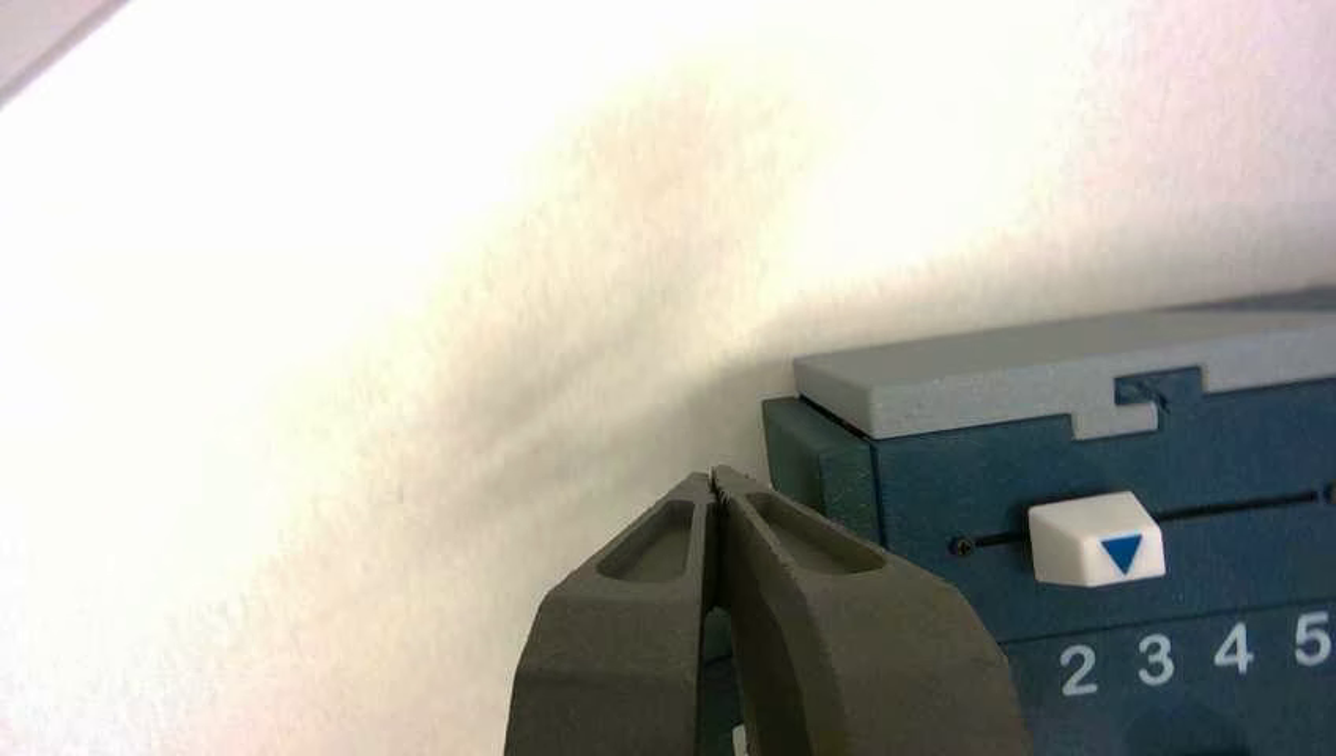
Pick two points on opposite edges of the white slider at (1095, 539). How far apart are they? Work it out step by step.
True size ≈ 1.6 cm
Edges: (1089, 497), (1103, 584)
Size in pixels = √((1103 - 1089)² + (584 - 497)²) = 88 px
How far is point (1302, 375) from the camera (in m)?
0.123
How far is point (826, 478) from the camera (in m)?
0.124
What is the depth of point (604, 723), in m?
0.069
